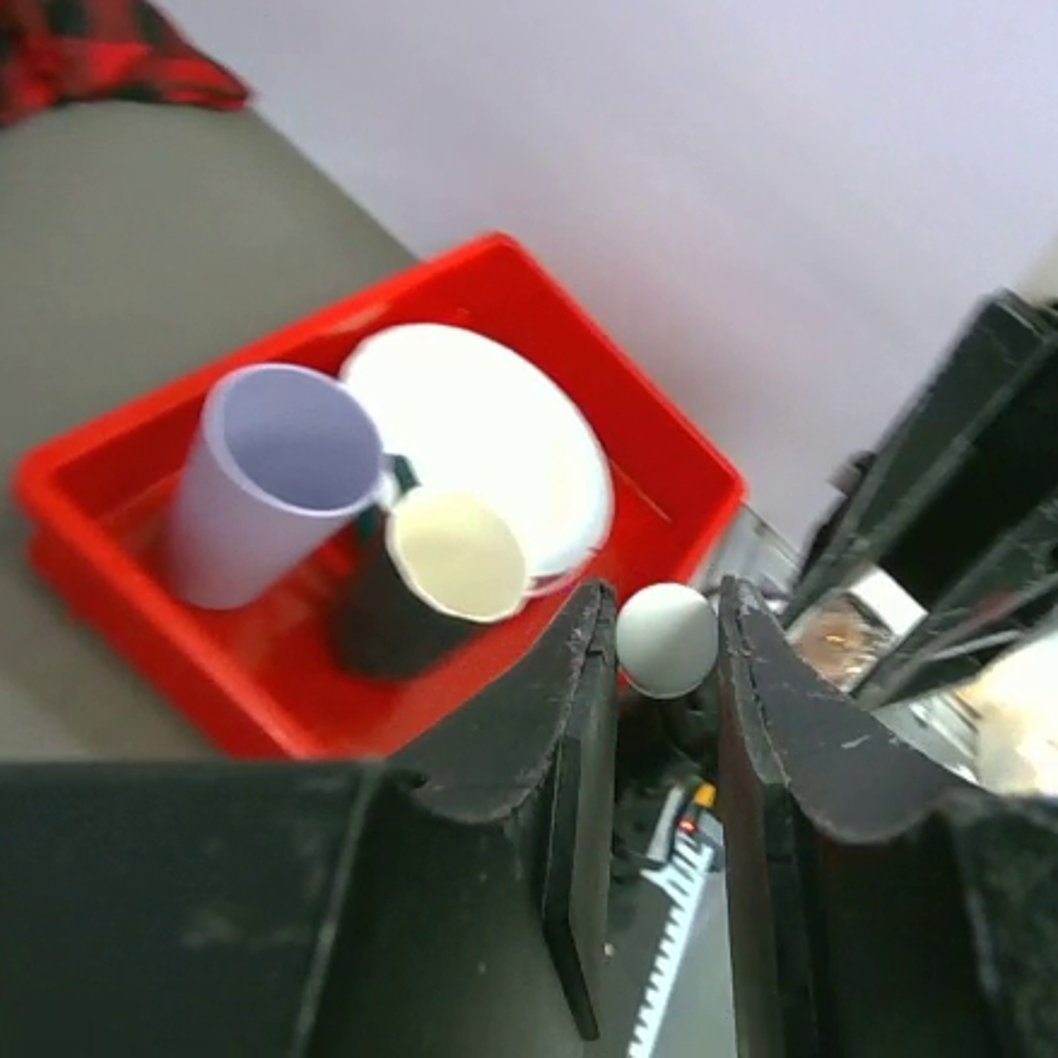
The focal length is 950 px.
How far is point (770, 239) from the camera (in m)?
0.730
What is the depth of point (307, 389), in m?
0.480
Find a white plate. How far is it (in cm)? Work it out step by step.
Pixel: (485, 430)
Endpoints: (374, 337), (605, 531)
Span in pixels = sqrt((605 - 374)^2 + (531 - 337)^2) = 302 px
Actual span ≈ 20.8 cm
Depth = focal length * actual span / span in pixels = 950 * 20.8 / 302 = 65.4 cm
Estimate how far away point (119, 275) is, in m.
0.595
